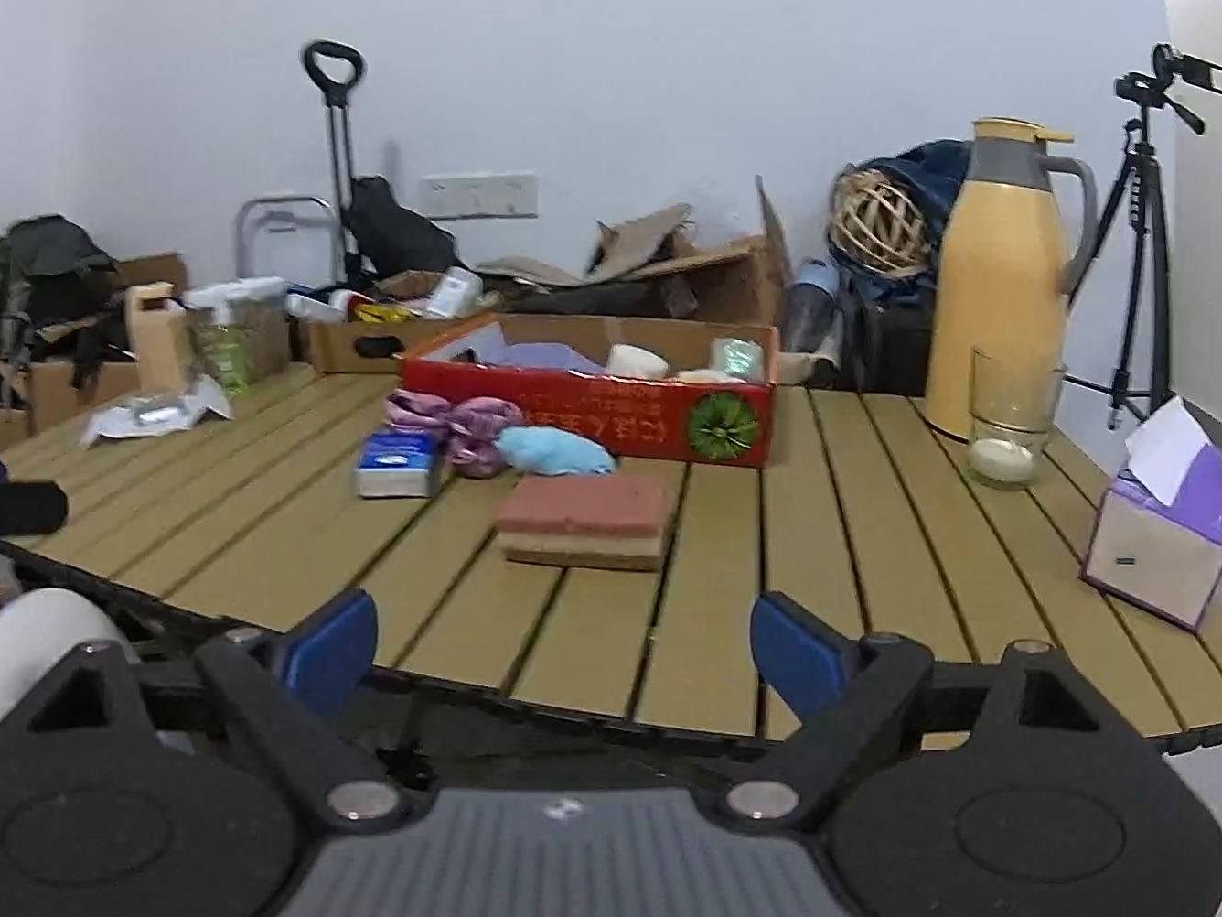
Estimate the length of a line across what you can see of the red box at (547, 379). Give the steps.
True size ≈ 31.7 cm
Edge pixels: (401, 369), (773, 397)
Apparent size = √((773 - 401)² + (397 - 369)²) = 373 px
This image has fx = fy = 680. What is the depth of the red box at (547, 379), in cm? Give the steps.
Distance from the camera = focal length × true size / apparent size = 680 × 31.7 / 373 = 57.8 cm
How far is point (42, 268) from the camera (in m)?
1.30
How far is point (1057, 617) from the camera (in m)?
0.32
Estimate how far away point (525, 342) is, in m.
0.79
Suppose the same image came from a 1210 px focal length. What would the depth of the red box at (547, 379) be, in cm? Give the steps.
Distance from the camera = focal length × true size / apparent size = 1210 × 31.7 / 373 = 102.8 cm
